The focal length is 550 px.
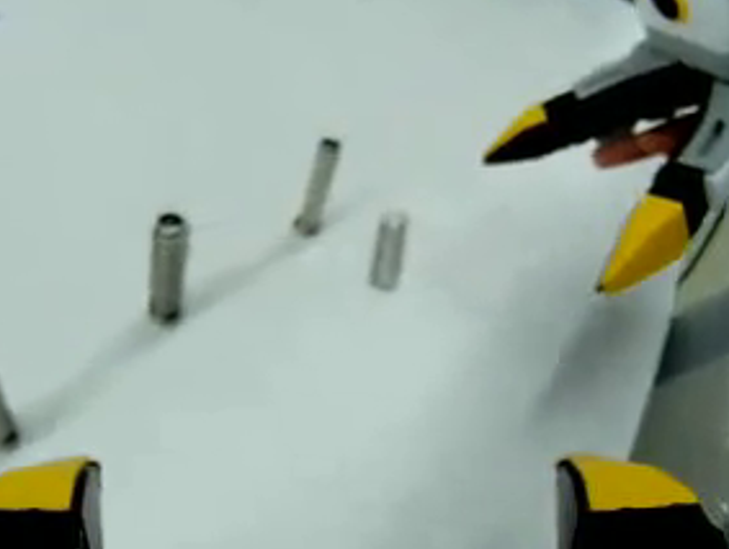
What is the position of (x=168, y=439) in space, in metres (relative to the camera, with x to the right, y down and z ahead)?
(-0.076, 0.068, 0.202)

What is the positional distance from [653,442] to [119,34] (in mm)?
515

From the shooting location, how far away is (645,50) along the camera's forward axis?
0.891 feet

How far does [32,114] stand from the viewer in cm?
30.6

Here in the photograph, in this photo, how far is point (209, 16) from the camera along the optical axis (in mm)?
475

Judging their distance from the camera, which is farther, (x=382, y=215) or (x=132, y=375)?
(x=382, y=215)

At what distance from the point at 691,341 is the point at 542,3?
0.82m

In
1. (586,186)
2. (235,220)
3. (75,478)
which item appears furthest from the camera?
(586,186)

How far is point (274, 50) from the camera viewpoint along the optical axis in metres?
0.46

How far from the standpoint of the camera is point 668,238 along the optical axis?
0.20 meters

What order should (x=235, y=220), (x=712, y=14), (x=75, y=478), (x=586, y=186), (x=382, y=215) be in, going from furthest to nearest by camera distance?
1. (x=586, y=186)
2. (x=382, y=215)
3. (x=235, y=220)
4. (x=712, y=14)
5. (x=75, y=478)

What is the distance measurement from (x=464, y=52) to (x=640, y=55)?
1.111 ft

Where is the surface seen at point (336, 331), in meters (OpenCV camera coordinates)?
(-0.014, 0.028, 0.265)

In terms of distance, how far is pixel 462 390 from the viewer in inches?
10.28

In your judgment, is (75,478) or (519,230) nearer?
(75,478)

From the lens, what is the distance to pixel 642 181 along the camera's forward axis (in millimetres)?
488

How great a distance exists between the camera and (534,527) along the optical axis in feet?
0.72

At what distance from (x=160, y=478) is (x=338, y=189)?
21.1 cm

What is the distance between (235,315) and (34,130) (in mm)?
191

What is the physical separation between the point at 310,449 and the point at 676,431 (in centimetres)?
23.9

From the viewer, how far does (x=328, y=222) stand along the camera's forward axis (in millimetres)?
317

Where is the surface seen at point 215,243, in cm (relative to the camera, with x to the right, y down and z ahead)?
(-7.8, -1.6, 28.0)

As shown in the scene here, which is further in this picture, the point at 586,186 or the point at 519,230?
the point at 586,186
